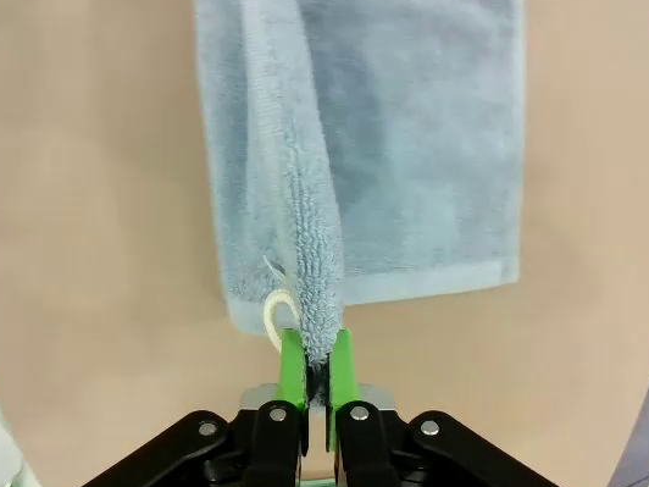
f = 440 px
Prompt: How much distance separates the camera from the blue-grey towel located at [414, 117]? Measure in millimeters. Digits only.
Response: 242

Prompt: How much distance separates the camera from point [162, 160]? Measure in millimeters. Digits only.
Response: 234

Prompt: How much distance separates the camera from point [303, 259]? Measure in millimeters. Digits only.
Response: 144

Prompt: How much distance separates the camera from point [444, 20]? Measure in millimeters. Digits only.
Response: 226

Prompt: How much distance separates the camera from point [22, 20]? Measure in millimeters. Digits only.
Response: 195

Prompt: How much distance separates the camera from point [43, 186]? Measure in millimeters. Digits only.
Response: 228

